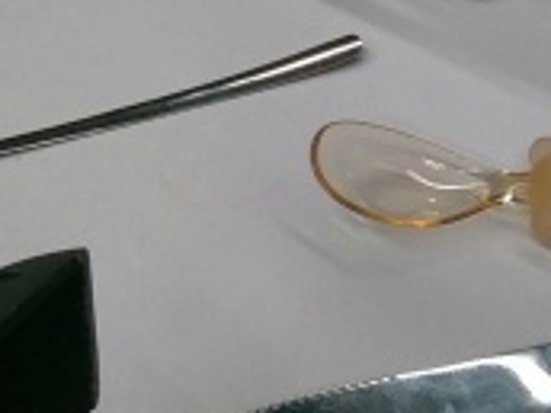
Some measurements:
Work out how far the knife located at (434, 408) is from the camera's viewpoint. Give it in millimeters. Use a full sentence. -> The knife located at (434, 408) lies at roughly 128 mm from the camera.
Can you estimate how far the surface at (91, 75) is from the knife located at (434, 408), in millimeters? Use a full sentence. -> As the crow flies, the knife located at (434, 408) to the surface at (91, 75) is 147 mm.
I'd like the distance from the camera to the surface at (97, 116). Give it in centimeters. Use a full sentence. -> Measured from the camera, the surface at (97, 116) is 20.4 cm away.
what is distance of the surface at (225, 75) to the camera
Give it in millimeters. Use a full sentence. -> Measured from the camera, the surface at (225, 75) is 207 mm away.
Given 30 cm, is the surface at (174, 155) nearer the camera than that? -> yes
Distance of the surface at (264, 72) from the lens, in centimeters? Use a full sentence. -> The distance between the lens and the surface at (264, 72) is 20.4 cm.
